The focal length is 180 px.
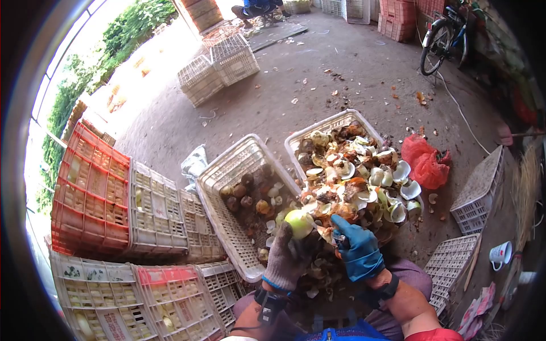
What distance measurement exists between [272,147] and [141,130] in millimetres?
1790

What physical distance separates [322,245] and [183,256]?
623 millimetres

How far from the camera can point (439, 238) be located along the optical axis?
0.632 meters

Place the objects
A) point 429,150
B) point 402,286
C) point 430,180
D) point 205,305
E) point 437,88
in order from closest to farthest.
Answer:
point 402,286 < point 205,305 < point 430,180 < point 429,150 < point 437,88

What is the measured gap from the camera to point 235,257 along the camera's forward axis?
569mm

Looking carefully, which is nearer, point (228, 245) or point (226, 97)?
point (228, 245)

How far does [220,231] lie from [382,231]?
586 mm

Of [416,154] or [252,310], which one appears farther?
[416,154]

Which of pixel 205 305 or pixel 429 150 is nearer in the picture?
pixel 205 305

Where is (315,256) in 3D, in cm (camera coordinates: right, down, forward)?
(11.9, 35.2, 70.6)

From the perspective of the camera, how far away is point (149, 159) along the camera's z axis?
122.4 cm

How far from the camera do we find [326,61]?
4.237 ft

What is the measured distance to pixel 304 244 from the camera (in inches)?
13.75

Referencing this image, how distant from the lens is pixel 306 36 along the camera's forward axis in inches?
61.82

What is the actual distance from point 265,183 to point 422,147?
93.6 cm

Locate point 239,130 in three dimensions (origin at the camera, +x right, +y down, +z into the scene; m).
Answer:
(-0.327, -0.306, 1.111)

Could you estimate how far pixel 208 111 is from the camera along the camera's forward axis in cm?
125.3

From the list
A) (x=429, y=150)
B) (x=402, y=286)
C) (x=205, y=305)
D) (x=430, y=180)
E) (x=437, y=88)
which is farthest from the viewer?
(x=437, y=88)

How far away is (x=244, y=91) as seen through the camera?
1.257 metres

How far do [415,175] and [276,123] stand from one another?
0.859m

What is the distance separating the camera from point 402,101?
0.997 metres

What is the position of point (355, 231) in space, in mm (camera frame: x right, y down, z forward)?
(135, 110, 320)

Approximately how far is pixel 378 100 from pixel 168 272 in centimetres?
146.2
